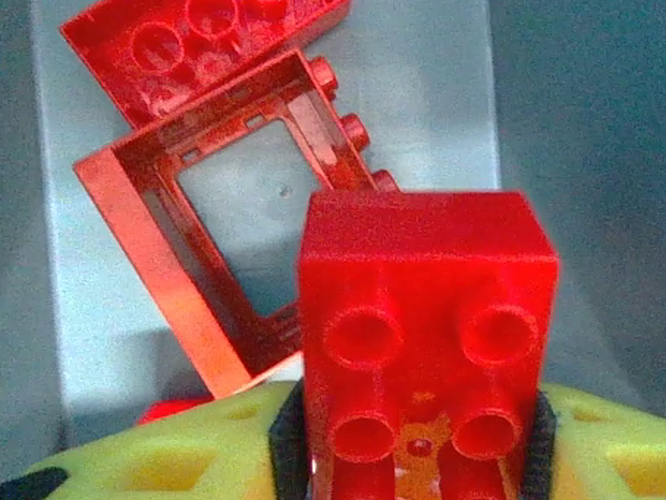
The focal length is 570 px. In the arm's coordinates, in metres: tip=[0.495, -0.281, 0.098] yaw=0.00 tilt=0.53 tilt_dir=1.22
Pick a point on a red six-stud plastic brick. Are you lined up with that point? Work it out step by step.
Red six-stud plastic brick: pixel (423, 293)
Where the gripper would land: (414, 412)
Error right in the picture: about -0.004 m
Error up in the picture: about 0.022 m
Picture right, in the arm's axes = (cos(yaw), sin(yaw)) = (cos(0.00), sin(0.00)) = (1.000, 0.000)
Picture up, in the arm's axes = (-sin(yaw), cos(yaw)) = (0.000, 1.000)
Move = error right * picture right + error up * picture up = -0.004 * (1.000, 0.000) + 0.022 * (0.000, 1.000) = (-0.004, 0.022) m
Goal = tip + move = (0.495, -0.281) + (-0.004, 0.022) = (0.491, -0.259) m
Distance to move = sqrt((-0.004)^2 + 0.022^2) = 0.022 m
Lined up (within 0.02 m)? 0.022 >= 0.02, so no
